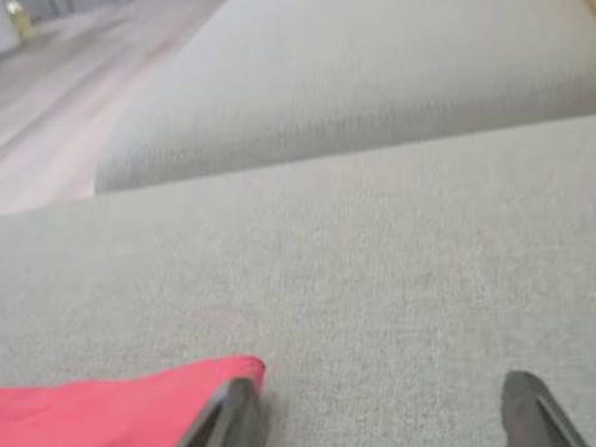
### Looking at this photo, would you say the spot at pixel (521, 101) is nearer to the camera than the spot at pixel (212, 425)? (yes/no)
no

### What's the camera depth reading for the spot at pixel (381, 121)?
0.585 m

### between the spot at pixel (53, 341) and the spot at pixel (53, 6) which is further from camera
the spot at pixel (53, 6)

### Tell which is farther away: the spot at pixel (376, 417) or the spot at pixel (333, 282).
the spot at pixel (333, 282)

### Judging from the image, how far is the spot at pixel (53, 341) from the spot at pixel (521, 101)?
0.438 m

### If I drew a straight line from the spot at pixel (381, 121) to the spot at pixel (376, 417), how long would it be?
0.415 m

